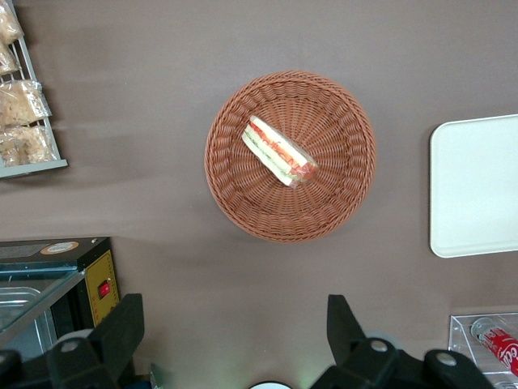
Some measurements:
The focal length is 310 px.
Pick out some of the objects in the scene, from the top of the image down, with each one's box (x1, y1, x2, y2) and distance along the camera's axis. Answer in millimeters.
1. gray wire rack: [0, 0, 68, 178]; 550 mm
2. brown wicker basket: [205, 71, 376, 242]; 558 mm
3. bagged bread: [0, 79, 51, 126]; 533 mm
4. white tray: [430, 114, 518, 258]; 586 mm
5. wrapped sandwich: [242, 116, 319, 188]; 477 mm
6. bagged bread: [6, 126, 57, 164]; 552 mm
7. clear plastic container: [0, 287, 57, 361]; 523 mm
8. red soda can: [470, 318, 518, 376]; 574 mm

